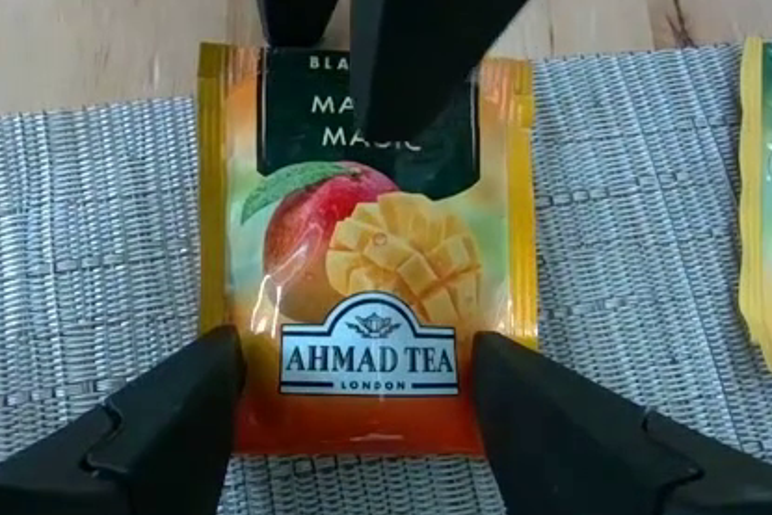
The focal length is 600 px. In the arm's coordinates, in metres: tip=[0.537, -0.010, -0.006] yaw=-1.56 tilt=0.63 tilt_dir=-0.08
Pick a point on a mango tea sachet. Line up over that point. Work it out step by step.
Mango tea sachet: pixel (359, 290)
Going straight down, the gripper lands at: (365, 362)
Gap right in the image ≈ -0.002 m
Gap up in the image ≈ 0.011 m
Image right, in the arm's axes = (cos(yaw), sin(yaw)) = (cos(-1.56), sin(-1.56)) = (0.011, -1.000)
Image up, in the arm's axes = (-sin(yaw), cos(yaw)) = (1.000, 0.011)
Move = gap right * image right + gap up * image up = -0.002 * (0.011, -1.000) + 0.011 * (1.000, 0.011) = (0.011, 0.002) m
Target = tip + move = (0.537, -0.010) + (0.011, 0.002) = (0.548, -0.008) m
Length of the move = sqrt(0.011^2 + 0.002^2) = 0.011 m
Lined up already (within 0.02 m)? 0.011 < 0.02, so yes
